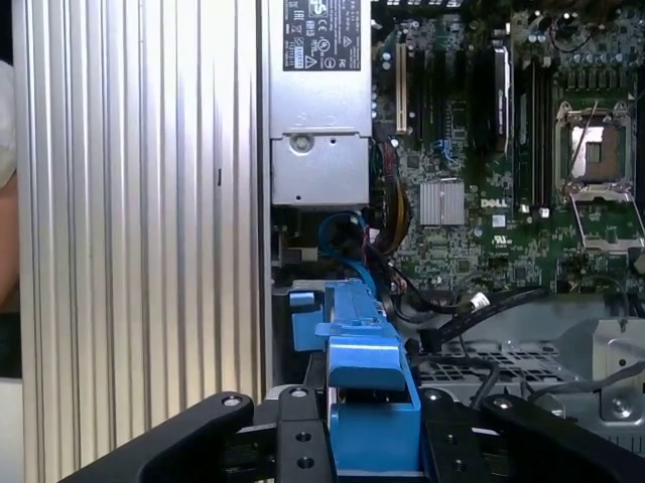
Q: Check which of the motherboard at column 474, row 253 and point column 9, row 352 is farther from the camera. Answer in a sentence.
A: Comparing point column 9, row 352 and the motherboard at column 474, row 253, the more distant object is point column 9, row 352.
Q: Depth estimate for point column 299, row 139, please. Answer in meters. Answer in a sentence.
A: Along the camera's viewing axis, point column 299, row 139 is 0.257 m out.
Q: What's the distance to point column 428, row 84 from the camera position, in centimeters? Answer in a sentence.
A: Measured from the camera, point column 428, row 84 is 39.2 cm away.
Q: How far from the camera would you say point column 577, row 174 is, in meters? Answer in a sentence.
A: The depth of point column 577, row 174 is 0.394 m.
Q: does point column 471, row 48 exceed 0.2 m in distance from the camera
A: yes
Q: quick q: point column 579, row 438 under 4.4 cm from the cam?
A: no
